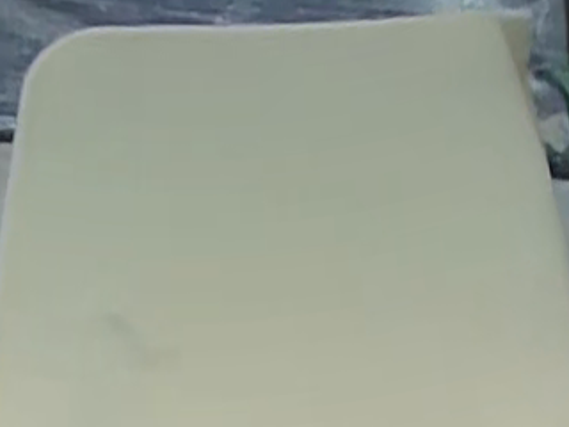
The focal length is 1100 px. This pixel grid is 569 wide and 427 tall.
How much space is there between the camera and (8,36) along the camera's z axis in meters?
1.203

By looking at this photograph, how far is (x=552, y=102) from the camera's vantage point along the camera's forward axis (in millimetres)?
1095

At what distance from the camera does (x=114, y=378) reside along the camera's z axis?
86.5 centimetres

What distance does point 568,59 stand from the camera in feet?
3.837

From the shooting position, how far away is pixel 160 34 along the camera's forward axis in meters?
0.927

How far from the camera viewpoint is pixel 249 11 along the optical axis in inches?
49.88

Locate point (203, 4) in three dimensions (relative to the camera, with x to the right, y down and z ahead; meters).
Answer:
(-0.092, -0.240, 1.283)

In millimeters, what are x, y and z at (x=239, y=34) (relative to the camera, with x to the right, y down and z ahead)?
(-37, -148, 922)

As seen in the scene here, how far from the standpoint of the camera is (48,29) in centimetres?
123.0

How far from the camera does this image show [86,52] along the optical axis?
88.1 cm

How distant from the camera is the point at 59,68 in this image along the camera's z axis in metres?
0.875

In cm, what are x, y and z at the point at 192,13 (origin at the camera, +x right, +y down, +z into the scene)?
(-10.4, -22.7, 127.0)
